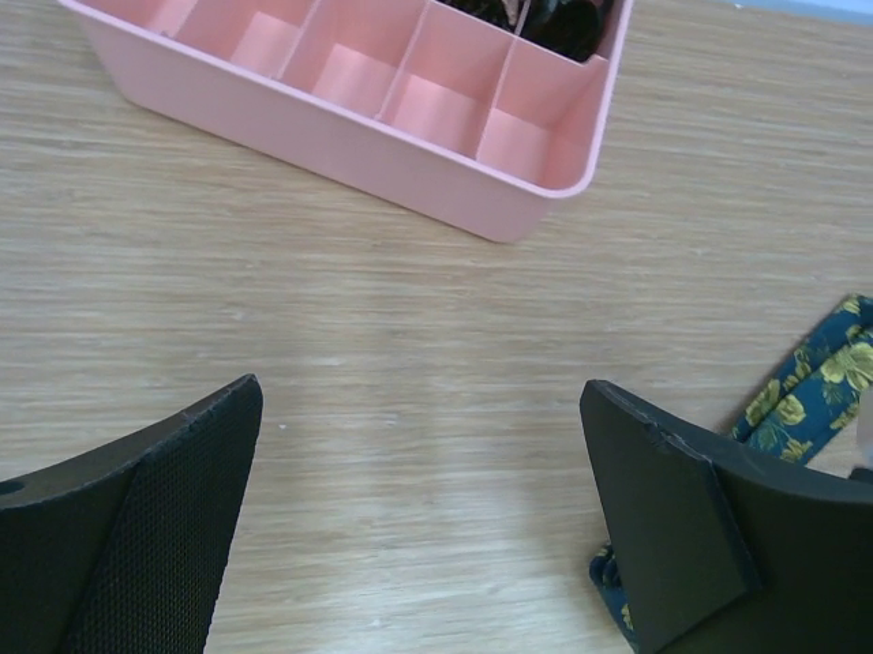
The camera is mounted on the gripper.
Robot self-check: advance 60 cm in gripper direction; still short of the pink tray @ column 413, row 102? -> no
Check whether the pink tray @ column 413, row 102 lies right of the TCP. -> no
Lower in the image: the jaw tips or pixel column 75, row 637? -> pixel column 75, row 637
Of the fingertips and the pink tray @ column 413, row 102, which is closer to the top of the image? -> the pink tray @ column 413, row 102
